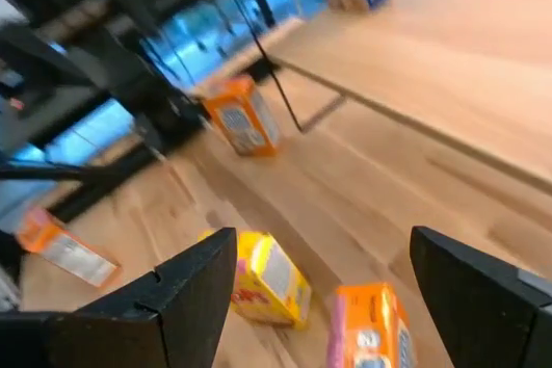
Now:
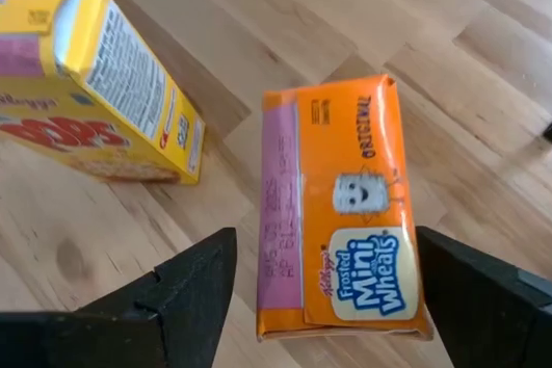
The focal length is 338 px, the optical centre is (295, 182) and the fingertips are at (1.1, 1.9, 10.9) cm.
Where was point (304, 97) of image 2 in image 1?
[349, 292]
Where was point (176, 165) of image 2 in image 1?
[293, 316]
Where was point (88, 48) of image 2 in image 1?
[263, 262]
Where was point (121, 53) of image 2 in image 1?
[274, 261]
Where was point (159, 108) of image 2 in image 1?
[288, 284]
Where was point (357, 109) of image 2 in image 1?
[370, 300]
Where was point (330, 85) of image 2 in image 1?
[360, 287]
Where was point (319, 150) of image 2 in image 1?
[353, 317]
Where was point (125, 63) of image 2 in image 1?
[275, 265]
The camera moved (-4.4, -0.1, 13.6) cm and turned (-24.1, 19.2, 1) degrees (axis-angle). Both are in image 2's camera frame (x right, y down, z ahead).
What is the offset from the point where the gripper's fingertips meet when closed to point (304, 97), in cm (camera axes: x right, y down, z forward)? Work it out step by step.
Same point in image 1: (349, 292)
Lens distortion: small
With the camera's turn undone = (349, 292) rotated by (24.1, -19.2, -1) degrees = (234, 145)
Disparity in x = 234 - 304 = -70 px
Pixels from centre = 234 - 295 = -61 px
Depth = (focal length × move right - pixels from centre × move ahead) / disparity = (338 × (-4.4) - (-61) × 13.6) / (-70) = (-1487.2 - (-829.6)) / (-70) = -657.6 / (-70) = 9.4 cm
Right of the camera = (x - centre x) × depth / focal length = (304 - 295) × 9.4 / 338 = 0.3 cm
Down from the camera = (y - centre y) × depth / focal length = (97 - 182) × 9.4 / 338 = -2.4 cm
Offset = (right, down, depth) - fingertips = (0.3, -2.4, 9.4) - (1.1, 1.9, 10.9) = (-0.8, -4.3, -1.5) cm
Between the fingers? no
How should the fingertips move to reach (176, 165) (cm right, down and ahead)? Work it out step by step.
Same point in image 1: (293, 316)
Lens distortion: small
With the camera's turn undone = (293, 316) rotated by (24.1, -19.2, -1) degrees = (179, 170)
Disparity in y = 170 - 165 = 5 px, too small to triangulate
Depth ≈ 18.8 cm
Right of the camera = (x - centre x) × depth / focal length = (176 - 295) × 18.8 / 338 = -6.6 cm
Down from the camera = (y - centre y) × depth / focal length = (165 - 182) × 18.8 / 338 = -0.9 cm
Offset = (right, down, depth) - fingertips = (-6.6, -0.9, 18.8) - (1.1, 1.9, 10.9) = (-7.7, -2.8, 7.9) cm
Between the fingers? no
